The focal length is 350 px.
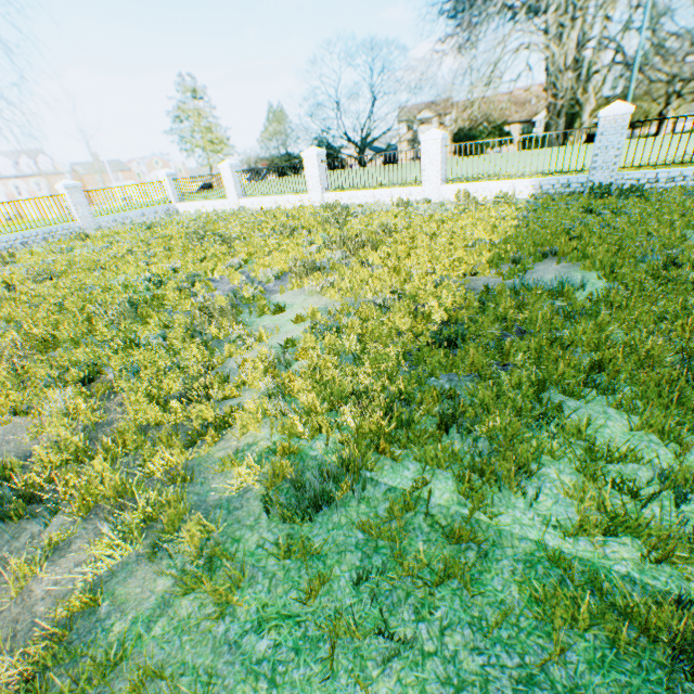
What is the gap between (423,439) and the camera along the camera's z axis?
2717 mm

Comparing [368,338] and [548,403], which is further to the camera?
[368,338]

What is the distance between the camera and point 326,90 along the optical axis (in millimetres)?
52719

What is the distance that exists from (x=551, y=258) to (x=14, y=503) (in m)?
7.79

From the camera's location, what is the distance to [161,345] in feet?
15.2

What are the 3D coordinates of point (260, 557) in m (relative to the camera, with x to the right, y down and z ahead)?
(-0.53, 1.29, 2.12)

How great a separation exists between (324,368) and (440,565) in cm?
223

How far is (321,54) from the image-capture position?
165ft

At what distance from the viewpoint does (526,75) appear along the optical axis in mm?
50000

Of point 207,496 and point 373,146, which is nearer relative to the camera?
point 207,496

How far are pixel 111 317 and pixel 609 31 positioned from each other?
224 feet

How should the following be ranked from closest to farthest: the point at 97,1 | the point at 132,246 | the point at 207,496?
1. the point at 207,496
2. the point at 132,246
3. the point at 97,1

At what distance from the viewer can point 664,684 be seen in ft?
4.76

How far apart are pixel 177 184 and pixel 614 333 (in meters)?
24.1

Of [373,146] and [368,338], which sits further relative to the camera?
[373,146]

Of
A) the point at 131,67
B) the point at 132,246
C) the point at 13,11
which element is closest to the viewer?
the point at 132,246

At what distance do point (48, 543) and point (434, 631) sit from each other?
249 cm

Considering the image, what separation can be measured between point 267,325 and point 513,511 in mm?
3947

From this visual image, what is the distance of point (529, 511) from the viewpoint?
218 centimetres

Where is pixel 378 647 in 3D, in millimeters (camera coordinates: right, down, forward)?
(154, 1446, 1667)

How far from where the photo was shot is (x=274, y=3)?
4588cm

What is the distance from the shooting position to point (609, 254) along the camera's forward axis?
5816mm

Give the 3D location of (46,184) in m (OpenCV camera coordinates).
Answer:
(-40.38, -21.75, 46.56)
